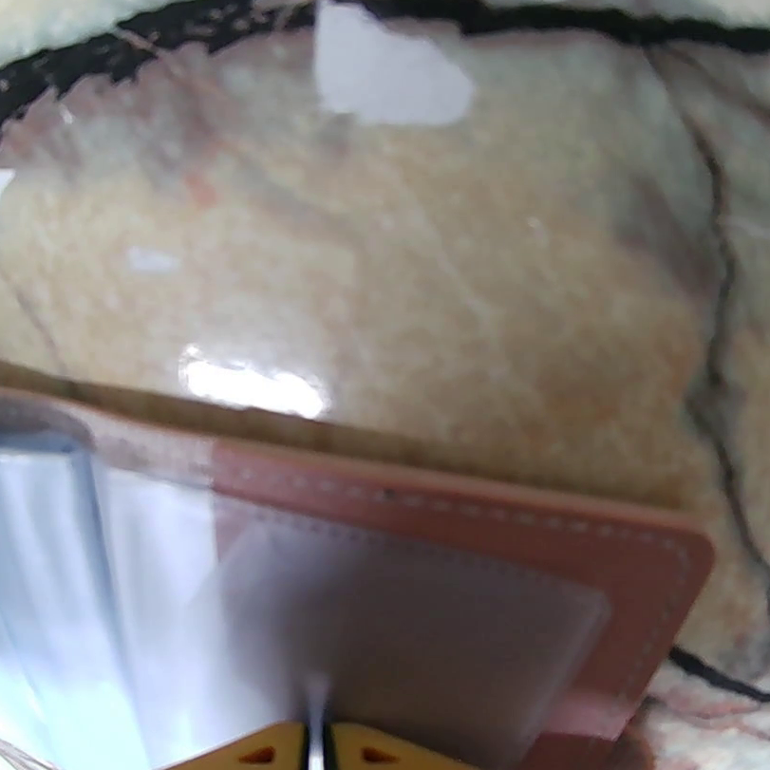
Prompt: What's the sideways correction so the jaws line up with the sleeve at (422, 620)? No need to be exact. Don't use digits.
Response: One centimetre right

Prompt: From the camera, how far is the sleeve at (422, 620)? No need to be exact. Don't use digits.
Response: Seven centimetres

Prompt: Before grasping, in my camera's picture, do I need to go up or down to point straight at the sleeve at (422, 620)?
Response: Up

